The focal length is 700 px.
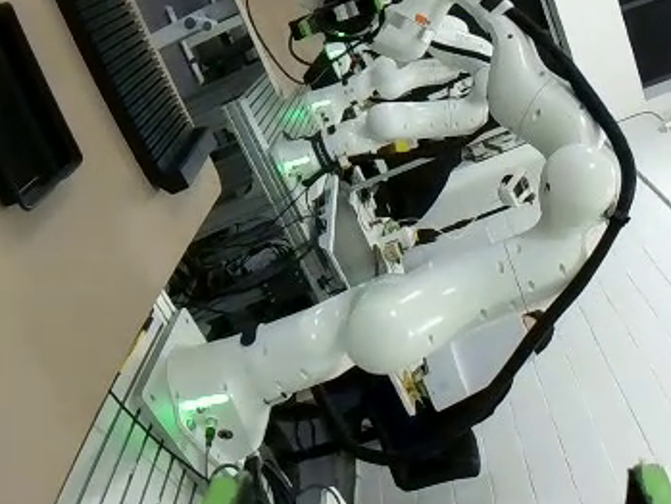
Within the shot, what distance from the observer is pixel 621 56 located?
4542 mm

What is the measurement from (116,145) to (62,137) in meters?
0.169

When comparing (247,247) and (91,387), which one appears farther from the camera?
(247,247)

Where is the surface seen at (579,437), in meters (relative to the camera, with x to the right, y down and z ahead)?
(0.975, 0.758, 2.614)

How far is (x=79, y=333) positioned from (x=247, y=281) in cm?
167.4

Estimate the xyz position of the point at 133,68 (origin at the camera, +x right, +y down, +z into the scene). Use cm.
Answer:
(-28.6, -25.2, 91.9)

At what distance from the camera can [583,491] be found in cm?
237.5

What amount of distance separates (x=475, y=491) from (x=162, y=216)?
2.207m

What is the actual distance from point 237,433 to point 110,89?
532mm

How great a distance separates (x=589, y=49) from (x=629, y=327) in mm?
2457

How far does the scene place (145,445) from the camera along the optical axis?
0.900 metres

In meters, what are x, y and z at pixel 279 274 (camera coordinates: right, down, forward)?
(-0.185, 0.072, 2.274)

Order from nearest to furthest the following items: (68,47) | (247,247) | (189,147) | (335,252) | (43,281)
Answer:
1. (43,281)
2. (68,47)
3. (189,147)
4. (335,252)
5. (247,247)

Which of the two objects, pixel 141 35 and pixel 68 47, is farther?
pixel 141 35

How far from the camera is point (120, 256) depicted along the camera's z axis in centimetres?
77.1

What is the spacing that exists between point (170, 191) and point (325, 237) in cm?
119.6

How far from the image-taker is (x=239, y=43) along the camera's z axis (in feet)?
12.261

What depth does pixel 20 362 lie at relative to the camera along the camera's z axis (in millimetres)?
543

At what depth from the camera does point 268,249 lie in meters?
2.369

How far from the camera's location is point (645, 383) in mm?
2640

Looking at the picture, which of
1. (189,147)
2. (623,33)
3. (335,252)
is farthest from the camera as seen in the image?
(623,33)

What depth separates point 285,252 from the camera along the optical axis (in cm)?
229.0

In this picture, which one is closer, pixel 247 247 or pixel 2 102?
pixel 2 102
